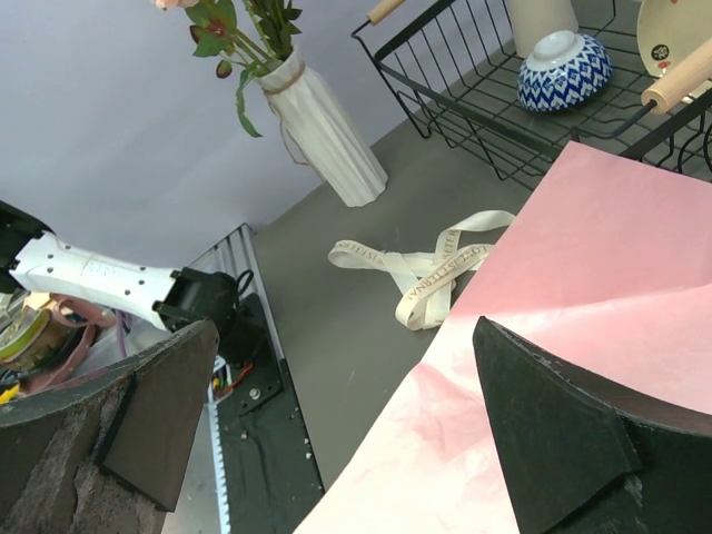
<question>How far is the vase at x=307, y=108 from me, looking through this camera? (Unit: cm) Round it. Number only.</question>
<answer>56</answer>
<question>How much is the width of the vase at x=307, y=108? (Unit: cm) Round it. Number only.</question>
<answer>8</answer>
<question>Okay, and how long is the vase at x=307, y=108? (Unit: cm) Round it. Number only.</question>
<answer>23</answer>
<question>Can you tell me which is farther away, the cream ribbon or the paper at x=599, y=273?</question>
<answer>cream ribbon</answer>
